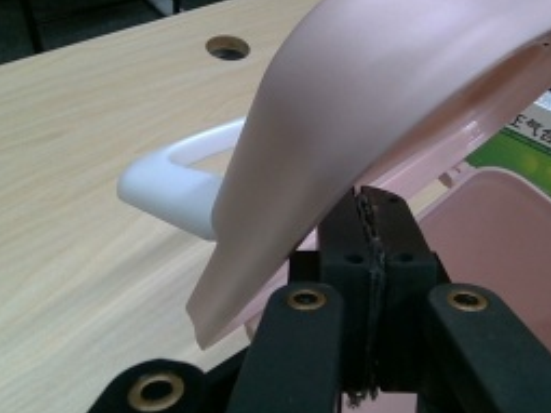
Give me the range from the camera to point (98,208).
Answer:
380 mm
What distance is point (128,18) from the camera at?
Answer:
1662 mm
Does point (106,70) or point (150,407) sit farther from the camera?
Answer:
point (106,70)
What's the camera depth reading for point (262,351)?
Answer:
62 mm
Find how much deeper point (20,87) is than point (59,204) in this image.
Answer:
76 mm
